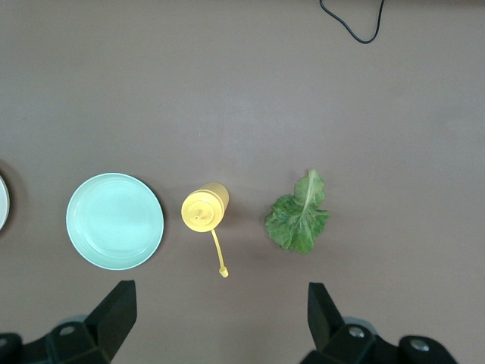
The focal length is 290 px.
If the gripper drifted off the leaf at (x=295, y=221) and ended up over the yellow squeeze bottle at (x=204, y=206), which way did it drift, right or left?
left
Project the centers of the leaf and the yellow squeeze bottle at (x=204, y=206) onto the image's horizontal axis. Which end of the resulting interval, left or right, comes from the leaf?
right
